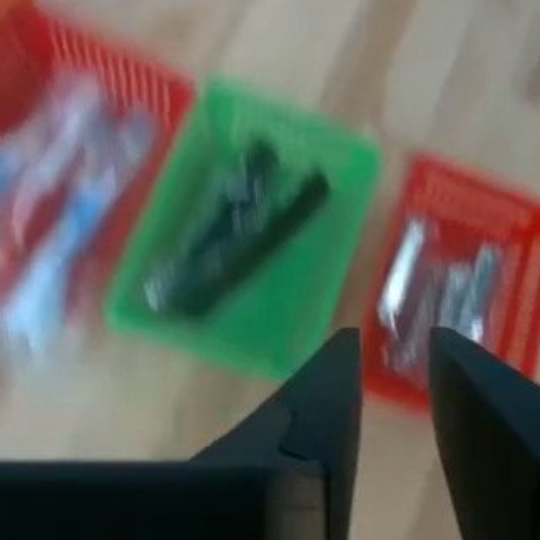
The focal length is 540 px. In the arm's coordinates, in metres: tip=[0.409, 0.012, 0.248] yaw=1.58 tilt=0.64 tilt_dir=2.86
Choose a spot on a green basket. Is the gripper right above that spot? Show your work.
Green basket: at (258, 228)
Where the gripper would land: (287, 387)
Offset right in the image ≈ -0.024 m
Offset up in the image ≈ 0.099 m
Image right, in the arm's axes = (cos(yaw), sin(yaw)) = (cos(1.58), sin(1.58)) = (-0.009, 1.000)
Image up, in the arm's axes = (-sin(yaw), cos(yaw)) = (-1.000, -0.009)
Move = offset right × image right + offset up × image up = -0.024 × (-0.009, 1.000) + 0.099 × (-1.000, -0.009) = (-0.099, -0.025) m
New position = tip + move = (0.409, 0.012) + (-0.099, -0.025) = (0.310, -0.013) m
Distance to move = √((-0.099)² + (-0.025)²) = 0.102 m
Lined up (within 0.02 m)? 0.102 ≥ 0.02, so no
